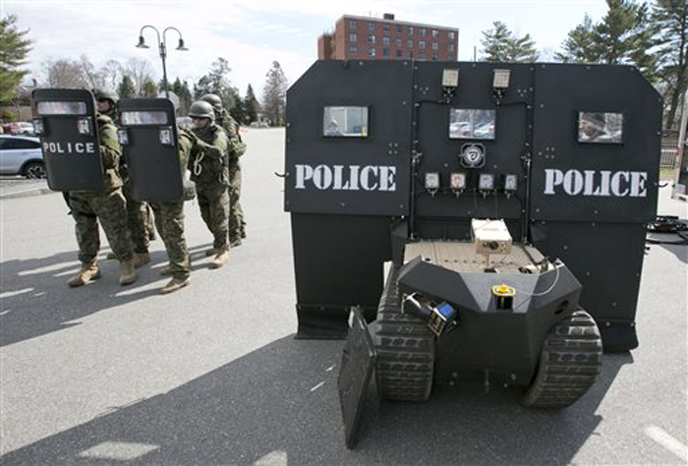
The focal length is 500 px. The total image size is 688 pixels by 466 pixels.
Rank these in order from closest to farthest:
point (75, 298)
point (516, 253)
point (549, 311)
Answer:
point (549, 311) < point (516, 253) < point (75, 298)

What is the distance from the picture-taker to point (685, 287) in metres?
5.51

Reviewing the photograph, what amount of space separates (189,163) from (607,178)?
14.9ft

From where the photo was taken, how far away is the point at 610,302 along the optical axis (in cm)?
370

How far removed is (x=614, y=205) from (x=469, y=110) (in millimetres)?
1198

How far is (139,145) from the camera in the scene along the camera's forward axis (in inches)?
191

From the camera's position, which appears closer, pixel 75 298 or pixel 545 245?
pixel 545 245

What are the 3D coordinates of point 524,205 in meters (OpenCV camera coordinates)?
(1.27, -0.19, 3.53)

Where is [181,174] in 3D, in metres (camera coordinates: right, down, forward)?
(-1.64, -0.59, 5.05)

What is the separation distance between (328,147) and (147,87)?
171ft

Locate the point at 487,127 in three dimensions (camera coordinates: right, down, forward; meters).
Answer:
(1.01, -0.74, 3.52)

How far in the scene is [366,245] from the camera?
3791 mm

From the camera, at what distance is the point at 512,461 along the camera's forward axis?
2.69 m

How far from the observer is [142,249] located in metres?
6.56

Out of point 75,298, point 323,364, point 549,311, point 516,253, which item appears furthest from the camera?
point 75,298

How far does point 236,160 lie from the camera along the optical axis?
23.6 ft

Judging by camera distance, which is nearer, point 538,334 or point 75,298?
point 538,334

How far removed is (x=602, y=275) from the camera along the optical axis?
3.64 m

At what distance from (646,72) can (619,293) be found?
1435 inches

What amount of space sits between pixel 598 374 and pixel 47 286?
570 centimetres

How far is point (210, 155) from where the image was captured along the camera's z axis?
5895mm

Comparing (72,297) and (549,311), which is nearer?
(549,311)

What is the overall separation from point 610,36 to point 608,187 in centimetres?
3836
